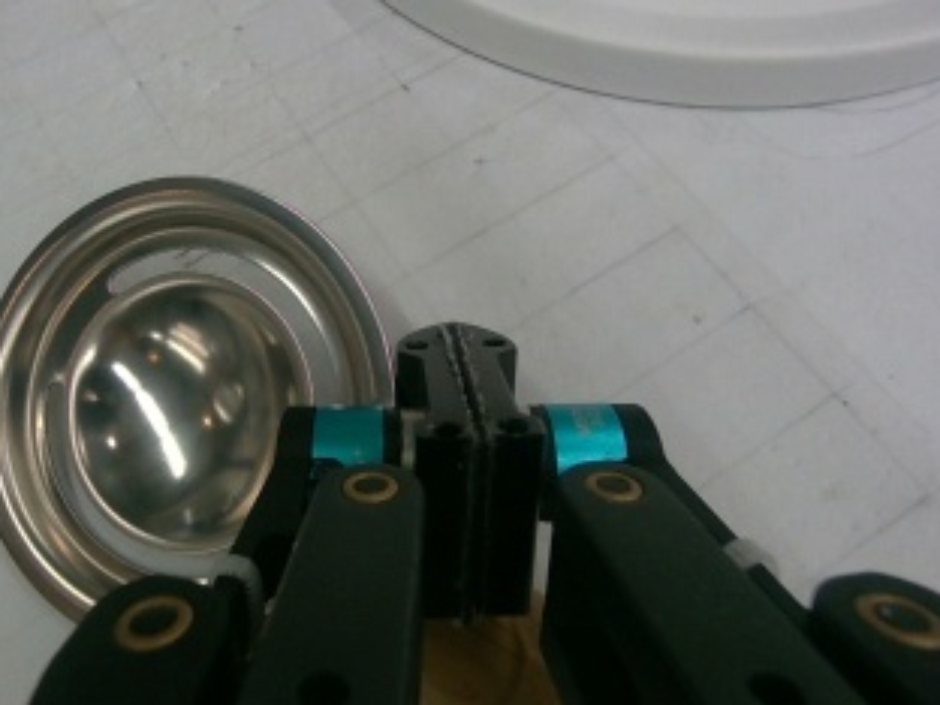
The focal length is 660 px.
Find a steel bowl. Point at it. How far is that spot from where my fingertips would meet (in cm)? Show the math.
Where the fingertips would meet: at (433, 408), depth: about 11.2 cm
Steel bowl: at (185, 320), depth: about 10.6 cm
Forward = object depth - fingertip depth = 10.6 - 11.2 = -0.6 cm
Right of the fingertips: about -4.1 cm
Down from the fingertips: about -1.5 cm
Total distance = sqrt(forward^2 + right^2 + down^2) = sqrt((-0.6)^2 + (-4.1)^2 + (-1.5)^2) = 4.4 cm
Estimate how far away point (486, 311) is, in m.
0.118
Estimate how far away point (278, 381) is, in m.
0.101
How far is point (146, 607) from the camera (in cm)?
5.8
